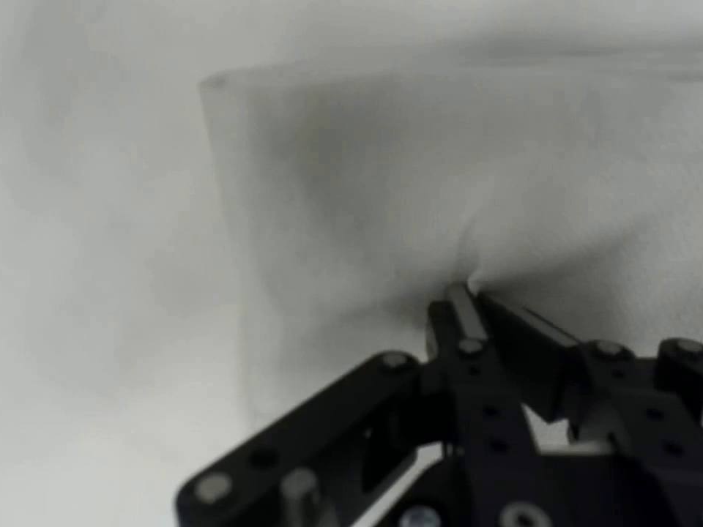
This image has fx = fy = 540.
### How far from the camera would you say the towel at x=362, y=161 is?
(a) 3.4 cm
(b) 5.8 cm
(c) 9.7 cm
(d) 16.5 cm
d

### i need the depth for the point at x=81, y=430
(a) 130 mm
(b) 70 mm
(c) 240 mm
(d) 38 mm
c

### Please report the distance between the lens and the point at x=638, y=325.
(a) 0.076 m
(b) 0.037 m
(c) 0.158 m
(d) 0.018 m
c

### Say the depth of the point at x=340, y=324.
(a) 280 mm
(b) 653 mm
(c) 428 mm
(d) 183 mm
d

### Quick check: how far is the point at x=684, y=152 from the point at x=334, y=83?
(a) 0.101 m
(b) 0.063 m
a

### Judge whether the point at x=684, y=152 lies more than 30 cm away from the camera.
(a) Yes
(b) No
b

